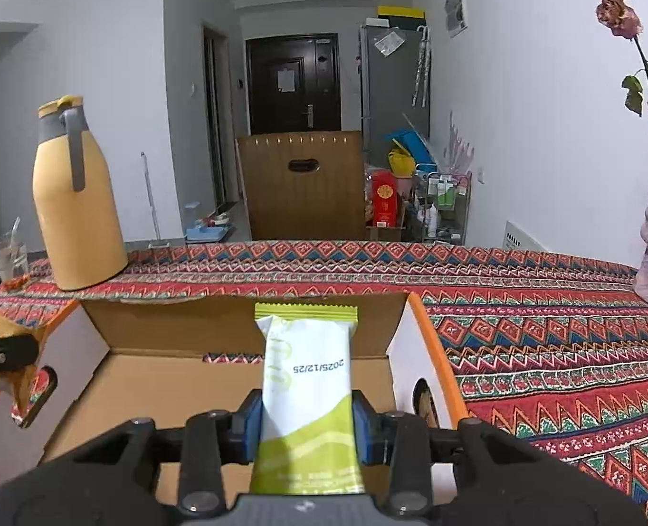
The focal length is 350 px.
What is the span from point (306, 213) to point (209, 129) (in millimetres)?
2639

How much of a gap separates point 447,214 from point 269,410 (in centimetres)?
196.9

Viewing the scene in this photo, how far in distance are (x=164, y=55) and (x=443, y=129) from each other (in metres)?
2.10

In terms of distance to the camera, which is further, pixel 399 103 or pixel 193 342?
pixel 399 103

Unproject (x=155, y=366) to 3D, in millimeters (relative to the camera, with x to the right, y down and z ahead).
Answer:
(-162, 96, 302)

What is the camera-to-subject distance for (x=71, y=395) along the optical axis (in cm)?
24.4

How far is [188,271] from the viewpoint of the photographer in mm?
510

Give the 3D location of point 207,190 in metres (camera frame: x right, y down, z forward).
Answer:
(-1.100, -0.718, 3.223)

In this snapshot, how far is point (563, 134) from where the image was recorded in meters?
0.90

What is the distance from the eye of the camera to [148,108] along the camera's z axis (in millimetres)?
2297

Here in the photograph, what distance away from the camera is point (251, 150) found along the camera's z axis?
3.395 feet

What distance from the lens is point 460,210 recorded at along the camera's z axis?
1900 mm

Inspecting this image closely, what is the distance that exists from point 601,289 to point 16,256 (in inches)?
40.30

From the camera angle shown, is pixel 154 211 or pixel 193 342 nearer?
pixel 193 342

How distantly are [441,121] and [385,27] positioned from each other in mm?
953

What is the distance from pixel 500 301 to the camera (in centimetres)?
41.5

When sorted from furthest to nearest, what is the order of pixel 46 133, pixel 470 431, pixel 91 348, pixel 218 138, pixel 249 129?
pixel 249 129 → pixel 218 138 → pixel 46 133 → pixel 91 348 → pixel 470 431

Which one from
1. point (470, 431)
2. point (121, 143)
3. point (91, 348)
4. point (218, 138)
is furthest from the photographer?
point (218, 138)

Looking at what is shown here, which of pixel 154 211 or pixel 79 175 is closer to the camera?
pixel 79 175

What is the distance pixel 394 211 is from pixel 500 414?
1.68 meters

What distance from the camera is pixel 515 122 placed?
4.065ft

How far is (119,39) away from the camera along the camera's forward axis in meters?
2.02

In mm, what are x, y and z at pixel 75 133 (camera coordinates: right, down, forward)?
(-333, -194, 376)
